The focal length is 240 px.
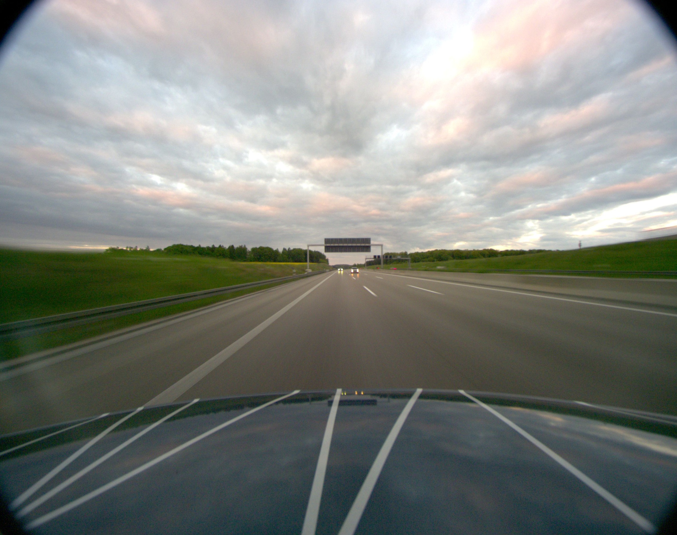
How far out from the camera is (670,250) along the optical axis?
84.6 feet

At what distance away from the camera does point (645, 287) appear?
315 inches

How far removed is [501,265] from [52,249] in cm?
6047

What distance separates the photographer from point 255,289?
17.3 metres

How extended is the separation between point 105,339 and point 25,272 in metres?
5.15

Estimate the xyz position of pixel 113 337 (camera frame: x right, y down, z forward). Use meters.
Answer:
(-5.75, 1.71, 6.04)

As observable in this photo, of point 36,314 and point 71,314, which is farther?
point 71,314

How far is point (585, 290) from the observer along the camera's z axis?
9.96m

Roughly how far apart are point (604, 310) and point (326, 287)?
15.5m

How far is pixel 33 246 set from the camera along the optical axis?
35.8ft

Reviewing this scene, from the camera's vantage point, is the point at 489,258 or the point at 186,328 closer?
the point at 186,328

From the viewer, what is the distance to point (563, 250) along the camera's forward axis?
39.4m

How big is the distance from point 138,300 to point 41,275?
274cm

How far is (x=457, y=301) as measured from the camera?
35.5ft

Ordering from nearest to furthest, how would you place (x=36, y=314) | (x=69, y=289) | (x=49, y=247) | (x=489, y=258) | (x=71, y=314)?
(x=36, y=314) < (x=71, y=314) < (x=69, y=289) < (x=49, y=247) < (x=489, y=258)

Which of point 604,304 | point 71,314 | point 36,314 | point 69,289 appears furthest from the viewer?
point 604,304

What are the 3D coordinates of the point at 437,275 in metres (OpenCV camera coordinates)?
(10.46, 0.59, 25.42)

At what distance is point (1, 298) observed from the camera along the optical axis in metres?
6.29

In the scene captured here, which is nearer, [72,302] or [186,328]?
[186,328]

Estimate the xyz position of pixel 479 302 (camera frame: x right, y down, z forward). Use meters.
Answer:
(5.97, 1.40, 10.20)

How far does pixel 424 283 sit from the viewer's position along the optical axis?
823 inches

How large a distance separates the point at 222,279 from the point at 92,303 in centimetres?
862

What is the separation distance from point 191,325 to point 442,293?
12.4 m
